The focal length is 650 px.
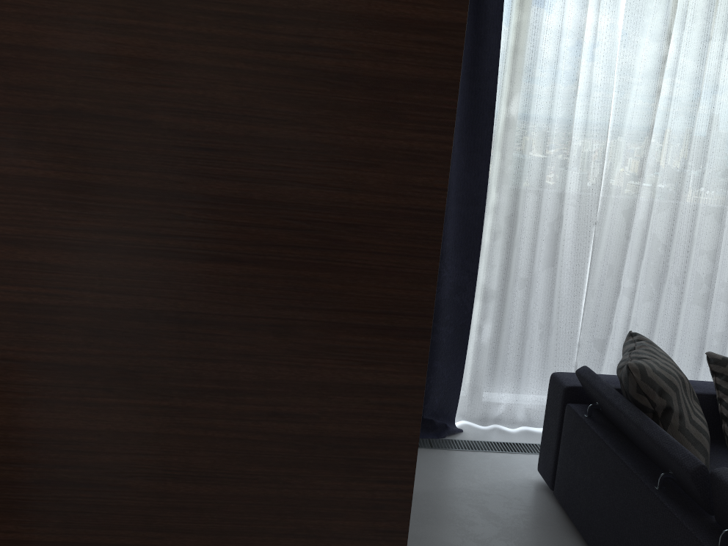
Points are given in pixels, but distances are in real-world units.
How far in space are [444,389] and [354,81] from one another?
7.34ft

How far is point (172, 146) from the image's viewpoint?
4.57ft

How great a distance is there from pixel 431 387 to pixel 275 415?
73.4 inches

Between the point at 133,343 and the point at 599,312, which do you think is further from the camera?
the point at 599,312

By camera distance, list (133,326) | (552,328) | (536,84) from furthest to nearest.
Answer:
(552,328) > (536,84) > (133,326)

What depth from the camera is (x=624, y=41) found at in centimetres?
311

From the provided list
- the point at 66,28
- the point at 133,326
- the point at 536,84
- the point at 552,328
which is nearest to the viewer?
the point at 66,28

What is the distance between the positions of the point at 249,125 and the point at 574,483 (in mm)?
1986

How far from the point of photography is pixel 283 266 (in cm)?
147

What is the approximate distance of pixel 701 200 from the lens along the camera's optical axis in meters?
3.35

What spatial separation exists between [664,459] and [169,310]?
158 centimetres

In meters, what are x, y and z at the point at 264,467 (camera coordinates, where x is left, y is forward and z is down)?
(0.23, 1.57, 0.45)

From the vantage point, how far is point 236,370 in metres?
1.51

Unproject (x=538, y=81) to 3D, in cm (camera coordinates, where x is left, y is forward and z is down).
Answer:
(-87, 315, -95)

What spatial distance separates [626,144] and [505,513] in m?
1.88

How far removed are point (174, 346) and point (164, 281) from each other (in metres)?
0.15

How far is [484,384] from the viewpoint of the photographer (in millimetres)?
3425

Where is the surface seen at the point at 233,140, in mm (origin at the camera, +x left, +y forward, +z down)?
(287, 1400, -290)

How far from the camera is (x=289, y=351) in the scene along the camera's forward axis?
4.96 ft

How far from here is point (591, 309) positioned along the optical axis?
3.41 m

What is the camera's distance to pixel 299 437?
1.56 meters

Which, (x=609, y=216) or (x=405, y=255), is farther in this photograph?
(x=609, y=216)

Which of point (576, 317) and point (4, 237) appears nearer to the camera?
point (4, 237)
